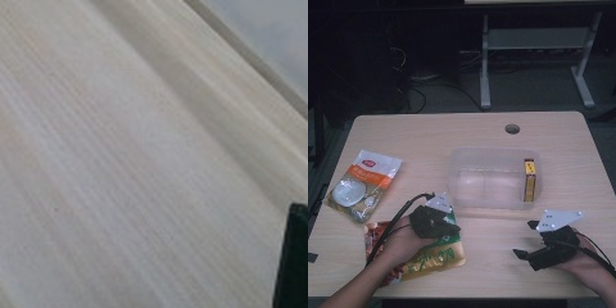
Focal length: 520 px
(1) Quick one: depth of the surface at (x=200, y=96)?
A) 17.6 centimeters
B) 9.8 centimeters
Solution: A
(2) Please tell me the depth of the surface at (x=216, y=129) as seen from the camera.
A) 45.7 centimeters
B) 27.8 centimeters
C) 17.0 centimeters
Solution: C
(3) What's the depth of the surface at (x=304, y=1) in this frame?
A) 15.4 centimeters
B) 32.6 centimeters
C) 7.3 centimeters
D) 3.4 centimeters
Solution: A
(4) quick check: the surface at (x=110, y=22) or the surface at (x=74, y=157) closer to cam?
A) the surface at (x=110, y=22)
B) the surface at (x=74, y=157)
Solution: B
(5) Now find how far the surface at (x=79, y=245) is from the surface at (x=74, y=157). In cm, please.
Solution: 2.9 centimeters
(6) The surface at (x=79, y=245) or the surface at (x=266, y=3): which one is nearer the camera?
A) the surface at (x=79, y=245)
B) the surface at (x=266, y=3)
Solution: A
